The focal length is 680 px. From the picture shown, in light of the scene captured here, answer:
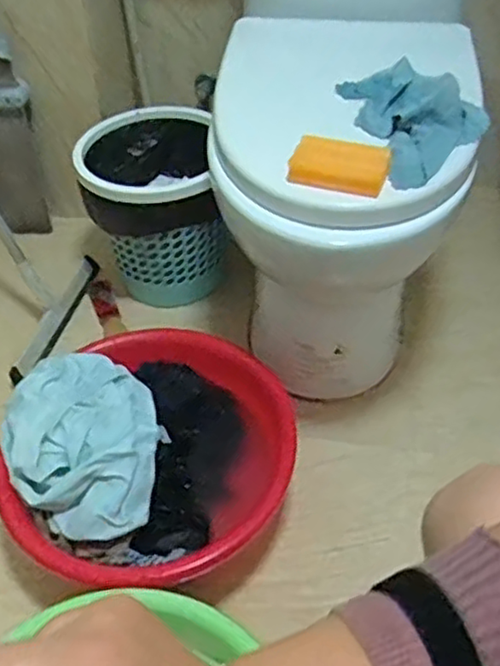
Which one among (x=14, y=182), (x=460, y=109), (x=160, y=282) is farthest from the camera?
(x=14, y=182)

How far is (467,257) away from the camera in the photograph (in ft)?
3.673

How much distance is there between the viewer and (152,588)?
729 mm

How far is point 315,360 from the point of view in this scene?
3.257 feet

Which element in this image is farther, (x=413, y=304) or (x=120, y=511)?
(x=413, y=304)

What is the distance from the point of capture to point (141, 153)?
114.8 centimetres

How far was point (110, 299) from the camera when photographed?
1.184m

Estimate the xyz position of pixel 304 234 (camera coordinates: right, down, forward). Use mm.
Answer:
(58, -107, 717)

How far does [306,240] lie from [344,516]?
15.19 inches

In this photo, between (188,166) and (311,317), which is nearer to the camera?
(311,317)

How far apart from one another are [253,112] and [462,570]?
86.8cm

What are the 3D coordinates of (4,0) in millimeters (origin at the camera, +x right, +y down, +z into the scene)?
(-399, -540, 1039)

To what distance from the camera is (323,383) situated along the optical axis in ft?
3.294

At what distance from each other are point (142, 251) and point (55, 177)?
304mm

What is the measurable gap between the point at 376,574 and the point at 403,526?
75 mm

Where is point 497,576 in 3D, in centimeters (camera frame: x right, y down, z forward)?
(11.0, 10.7, 31.6)

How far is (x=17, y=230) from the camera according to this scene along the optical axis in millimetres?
1294

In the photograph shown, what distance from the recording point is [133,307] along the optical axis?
3.888 feet

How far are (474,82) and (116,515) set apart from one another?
712mm

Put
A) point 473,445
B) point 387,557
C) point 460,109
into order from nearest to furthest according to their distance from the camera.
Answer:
point 460,109 < point 387,557 < point 473,445

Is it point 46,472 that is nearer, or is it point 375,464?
point 46,472

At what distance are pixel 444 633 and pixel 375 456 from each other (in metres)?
0.652

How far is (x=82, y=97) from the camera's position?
116.7 cm
